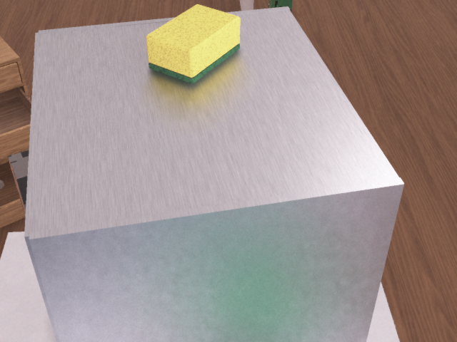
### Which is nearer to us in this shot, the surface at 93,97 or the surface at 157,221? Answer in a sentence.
The surface at 157,221 is nearer the lens.

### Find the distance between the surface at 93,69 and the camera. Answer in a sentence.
I'd say 62.3 centimetres.

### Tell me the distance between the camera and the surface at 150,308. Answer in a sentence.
I'd say 51.9 centimetres.

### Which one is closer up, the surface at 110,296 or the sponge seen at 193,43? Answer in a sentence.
The surface at 110,296 is the nearer one.

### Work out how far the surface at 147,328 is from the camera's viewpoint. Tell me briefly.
Roughly 53.5 centimetres.

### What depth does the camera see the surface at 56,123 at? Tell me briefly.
Maybe 55.1 centimetres.

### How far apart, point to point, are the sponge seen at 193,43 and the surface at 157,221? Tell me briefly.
roughly 20.7 centimetres

